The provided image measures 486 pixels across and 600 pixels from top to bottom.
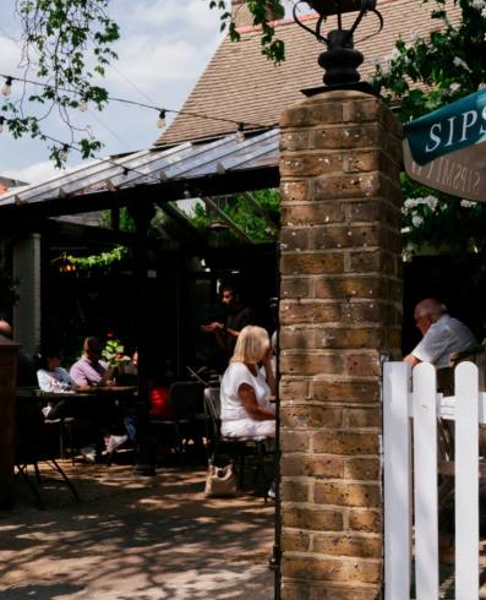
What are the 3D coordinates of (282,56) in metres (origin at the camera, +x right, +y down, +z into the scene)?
(0.38, -2.36, 8.31)

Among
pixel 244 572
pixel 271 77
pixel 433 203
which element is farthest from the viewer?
pixel 271 77

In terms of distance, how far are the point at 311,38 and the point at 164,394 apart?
922cm

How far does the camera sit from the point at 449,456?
4.66 meters

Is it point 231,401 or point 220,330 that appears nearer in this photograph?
point 231,401

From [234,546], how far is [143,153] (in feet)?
22.6

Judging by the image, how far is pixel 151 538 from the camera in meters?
5.71

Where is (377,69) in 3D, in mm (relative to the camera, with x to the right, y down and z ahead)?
(1145, -1958, 7236)

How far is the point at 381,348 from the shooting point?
3.35 meters

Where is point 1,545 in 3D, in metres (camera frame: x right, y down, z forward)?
(-1.58, 1.61, 5.55)

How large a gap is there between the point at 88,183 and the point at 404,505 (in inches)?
298

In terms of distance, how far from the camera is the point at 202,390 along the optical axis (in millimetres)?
9112

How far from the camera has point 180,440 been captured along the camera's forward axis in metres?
9.56

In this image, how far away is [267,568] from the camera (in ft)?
15.7

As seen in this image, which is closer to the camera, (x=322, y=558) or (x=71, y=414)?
(x=322, y=558)

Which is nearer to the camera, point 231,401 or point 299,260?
point 299,260

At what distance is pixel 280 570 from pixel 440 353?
3.61m

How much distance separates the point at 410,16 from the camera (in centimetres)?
1431

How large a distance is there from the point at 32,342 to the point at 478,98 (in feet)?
37.2

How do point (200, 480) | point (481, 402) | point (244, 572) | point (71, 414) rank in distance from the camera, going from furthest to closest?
point (71, 414) > point (200, 480) > point (244, 572) > point (481, 402)

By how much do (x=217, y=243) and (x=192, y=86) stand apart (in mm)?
4570

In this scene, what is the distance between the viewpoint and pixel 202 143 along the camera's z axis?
10.6 meters

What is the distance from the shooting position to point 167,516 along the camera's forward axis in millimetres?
6463
